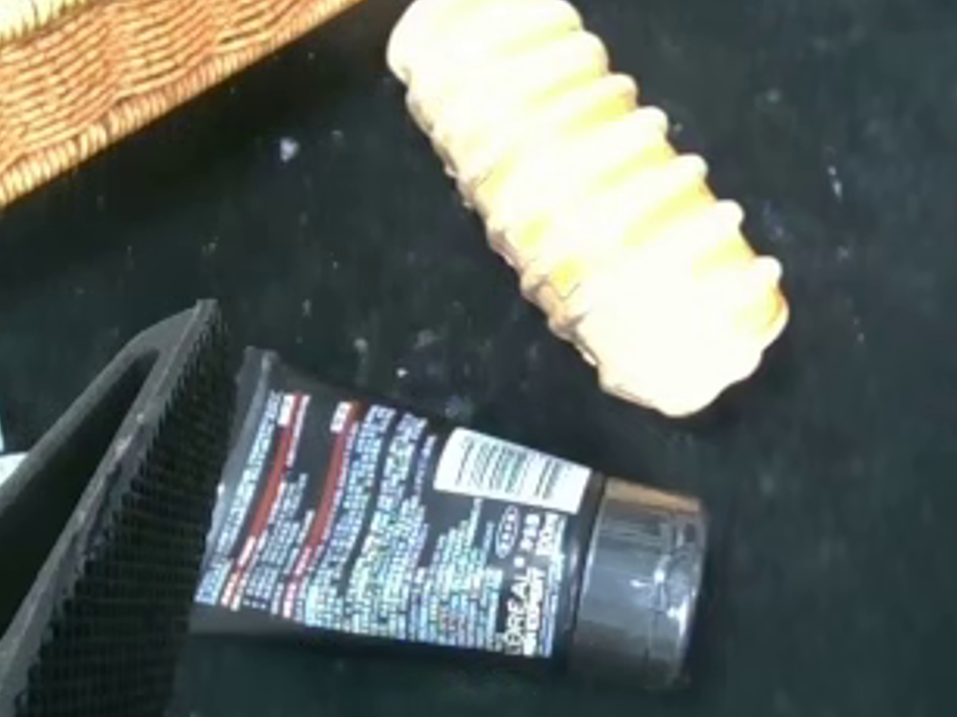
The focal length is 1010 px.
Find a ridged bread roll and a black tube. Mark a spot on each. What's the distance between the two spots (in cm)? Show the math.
Ridged bread roll: pixel (649, 282), depth: about 27.2 cm
Black tube: pixel (406, 531), depth: about 24.3 cm
Gap across the image: about 8.8 cm
Depth gap = 27.2 - 24.3 = 2.9 cm
Total distance = sqrt(gap across the image^2 + depth gap^2) = sqrt(8.8^2 + 2.9^2) = 9.3 cm
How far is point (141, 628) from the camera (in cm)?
9.4
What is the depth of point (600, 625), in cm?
23.1
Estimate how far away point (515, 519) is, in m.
0.237
